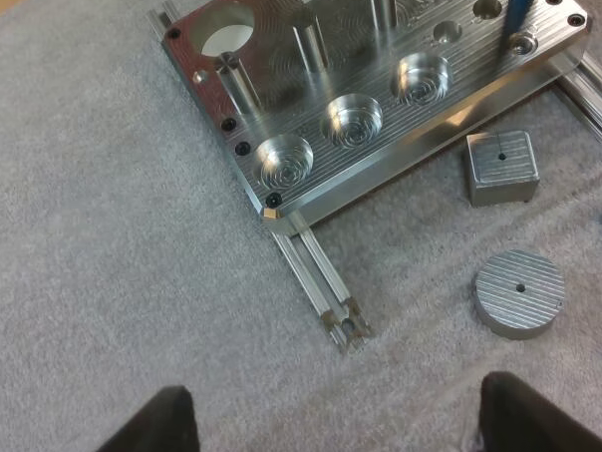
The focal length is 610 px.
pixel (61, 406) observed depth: 42 cm
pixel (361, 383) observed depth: 38 cm
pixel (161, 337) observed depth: 43 cm
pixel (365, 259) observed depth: 42 cm
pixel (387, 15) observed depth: 41 cm
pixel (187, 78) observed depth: 44 cm
